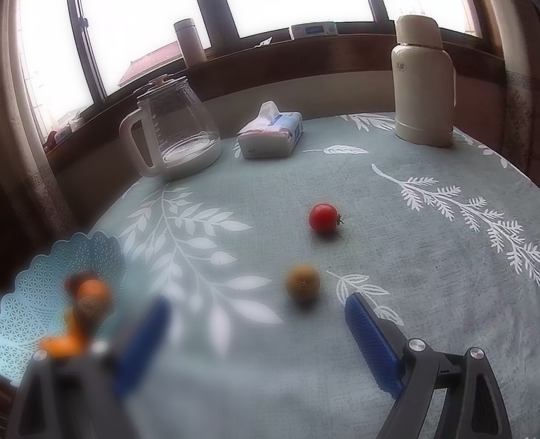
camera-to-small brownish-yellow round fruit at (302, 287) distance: 16.8 centimetres
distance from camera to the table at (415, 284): 16.2 centimetres
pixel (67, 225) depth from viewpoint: 72.3 centimetres
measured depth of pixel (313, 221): 23.0 centimetres
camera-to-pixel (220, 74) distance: 56.7 centimetres
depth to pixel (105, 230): 32.6 centimetres
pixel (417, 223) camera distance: 21.1 centimetres
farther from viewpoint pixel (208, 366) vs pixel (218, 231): pixel (218, 231)
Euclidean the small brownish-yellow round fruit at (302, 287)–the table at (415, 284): 9.4 centimetres
